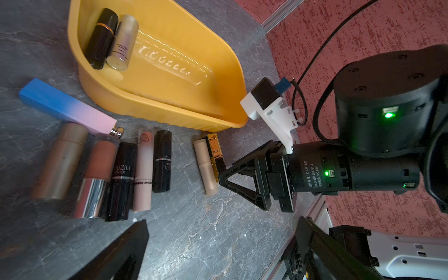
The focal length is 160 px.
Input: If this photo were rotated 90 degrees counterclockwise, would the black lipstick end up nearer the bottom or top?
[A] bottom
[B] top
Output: A
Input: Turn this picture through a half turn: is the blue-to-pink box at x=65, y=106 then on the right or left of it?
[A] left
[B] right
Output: B
